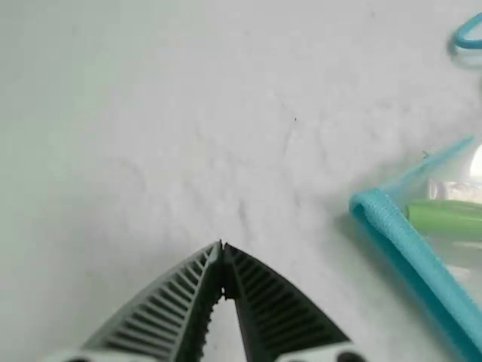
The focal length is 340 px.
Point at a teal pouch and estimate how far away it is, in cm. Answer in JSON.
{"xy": [414, 253], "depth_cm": 14.7}
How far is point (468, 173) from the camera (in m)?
0.18
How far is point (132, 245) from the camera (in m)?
0.19
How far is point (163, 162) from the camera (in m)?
0.21
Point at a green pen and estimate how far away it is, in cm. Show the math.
Location: (447, 218)
Opposite edges: (441, 235), (445, 199)
Span in pixels = √((445 - 441)² + (235 - 199)²) = 36 px
Real span ≈ 1.7 cm
Depth = focal length · real span / span in pixels = 340 · 1.7 / 36 = 16.1 cm
